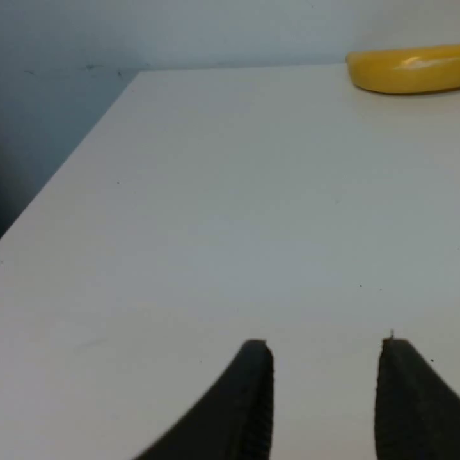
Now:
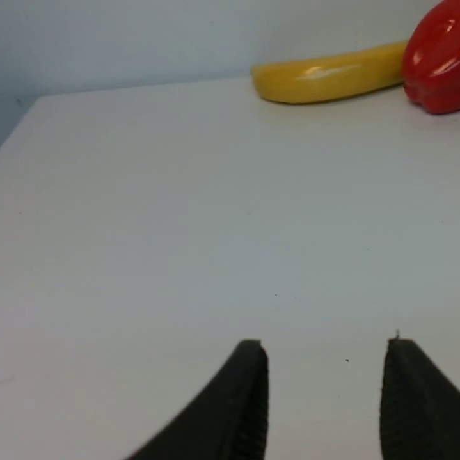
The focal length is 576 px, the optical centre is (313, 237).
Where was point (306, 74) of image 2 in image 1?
[404, 64]
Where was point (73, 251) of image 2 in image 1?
[165, 223]
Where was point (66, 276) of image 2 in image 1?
[157, 246]
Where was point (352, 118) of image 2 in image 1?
[449, 112]
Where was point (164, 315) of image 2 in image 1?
[247, 294]
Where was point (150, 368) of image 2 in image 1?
[231, 345]
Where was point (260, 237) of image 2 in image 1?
[347, 226]
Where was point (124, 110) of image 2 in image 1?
[220, 90]
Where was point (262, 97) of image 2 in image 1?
[357, 85]
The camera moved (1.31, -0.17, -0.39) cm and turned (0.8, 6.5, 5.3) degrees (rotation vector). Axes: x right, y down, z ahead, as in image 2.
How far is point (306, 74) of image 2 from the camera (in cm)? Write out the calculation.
Same point in image 1: (404, 64)
Lens distortion: small
With the camera's turn undone = (404, 64) rotated by (-0.8, -6.5, -5.3) degrees = (322, 70)
Shift in x = 322 - 306 = 16 px
Pixels from centre = 322 - 313 = 9 px
Depth = (focal length · move right - pixels from centre · move ahead) / shift = (576 · 1.31 - 9 · (-0.39)) / 16 = (754.56 - (-3.51)) / 16 = 758.07 / 16 = 47.4 cm
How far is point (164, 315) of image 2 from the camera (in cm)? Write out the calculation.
Same point in image 1: (247, 294)
Lens distortion: small
With the camera's turn undone = (247, 294) rotated by (-0.8, -6.5, -5.3) degrees = (186, 312)
Shift in x = 186 - 164 = 22 px
Pixels from centre = 186 - 313 = -127 px
Depth = (focal length · move right - pixels from centre · move ahead) / shift = (576 · 1.31 - (-127) · (-0.39)) / 22 = (754.56 - 49.53) / 22 = 705.03 / 22 = 32.0 cm
